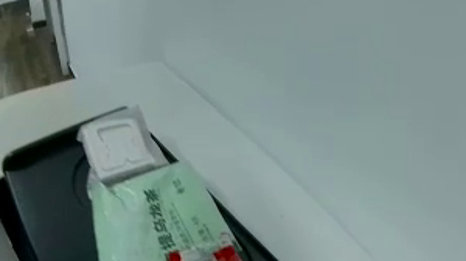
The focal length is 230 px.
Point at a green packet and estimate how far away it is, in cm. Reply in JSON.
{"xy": [159, 212], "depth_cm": 17.1}
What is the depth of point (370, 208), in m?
0.251
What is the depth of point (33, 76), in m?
1.725
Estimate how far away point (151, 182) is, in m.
0.183
